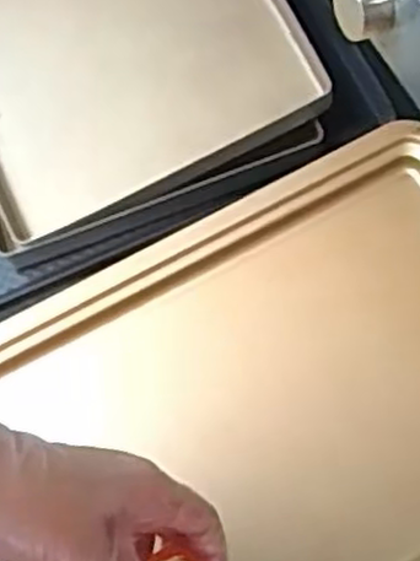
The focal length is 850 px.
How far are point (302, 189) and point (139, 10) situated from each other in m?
0.229

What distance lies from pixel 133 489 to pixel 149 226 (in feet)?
1.293

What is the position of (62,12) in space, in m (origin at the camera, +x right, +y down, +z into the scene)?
(-0.130, -0.236, 0.807)

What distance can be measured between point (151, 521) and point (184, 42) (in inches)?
19.85

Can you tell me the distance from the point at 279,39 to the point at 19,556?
1.730ft

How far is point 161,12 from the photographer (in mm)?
780

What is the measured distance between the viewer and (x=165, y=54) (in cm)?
76.5

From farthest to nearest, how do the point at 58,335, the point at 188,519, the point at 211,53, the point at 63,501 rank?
the point at 211,53, the point at 58,335, the point at 188,519, the point at 63,501

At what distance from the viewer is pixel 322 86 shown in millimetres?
702

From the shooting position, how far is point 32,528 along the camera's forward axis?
327 millimetres

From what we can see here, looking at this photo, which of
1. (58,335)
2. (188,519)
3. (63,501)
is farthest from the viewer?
(58,335)

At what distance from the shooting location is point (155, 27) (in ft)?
2.547

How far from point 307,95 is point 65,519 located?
0.459 m

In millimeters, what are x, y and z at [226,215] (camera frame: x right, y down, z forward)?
(14, -52, 696)

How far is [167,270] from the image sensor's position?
69.4 centimetres

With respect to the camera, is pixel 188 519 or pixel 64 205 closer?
pixel 188 519

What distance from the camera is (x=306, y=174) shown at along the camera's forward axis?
0.700m

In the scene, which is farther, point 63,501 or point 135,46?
point 135,46

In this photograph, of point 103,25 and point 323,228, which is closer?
point 323,228

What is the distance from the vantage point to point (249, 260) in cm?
69.6

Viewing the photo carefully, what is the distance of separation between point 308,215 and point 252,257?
0.057 meters

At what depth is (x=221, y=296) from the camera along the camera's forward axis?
69.3 centimetres

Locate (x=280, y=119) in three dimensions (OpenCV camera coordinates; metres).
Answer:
(0.057, -0.128, 0.700)
